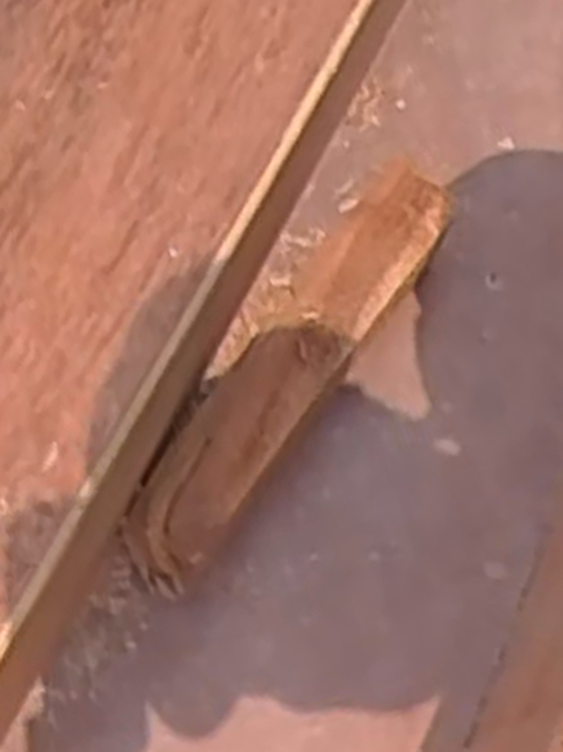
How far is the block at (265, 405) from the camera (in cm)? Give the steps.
Endpoints: (424, 177), (138, 570)
Actual size ≈ 25.2 cm
Size in pixels = sqrt((424 - 138)^2 + (570 - 177)^2) = 486 px
Focal length ≈ 1250 px
Distance from the camera = focal length * actual size / size in pixels = 1250 * 25.2 / 486 = 64.8 cm
